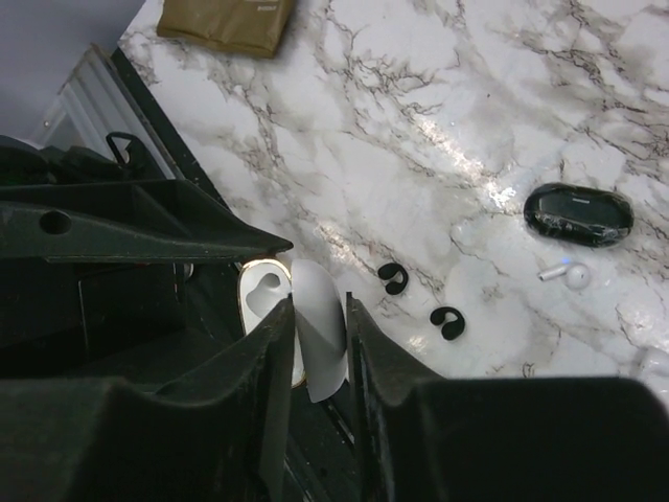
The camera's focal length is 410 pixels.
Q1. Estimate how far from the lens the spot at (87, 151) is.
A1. 14.7 inches

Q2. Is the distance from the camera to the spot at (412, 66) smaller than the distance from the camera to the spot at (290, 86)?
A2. yep

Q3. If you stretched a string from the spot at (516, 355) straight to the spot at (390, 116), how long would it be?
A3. 8.9 inches

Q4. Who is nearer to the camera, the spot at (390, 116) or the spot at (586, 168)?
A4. the spot at (586, 168)

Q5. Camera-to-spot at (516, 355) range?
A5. 11.9 inches

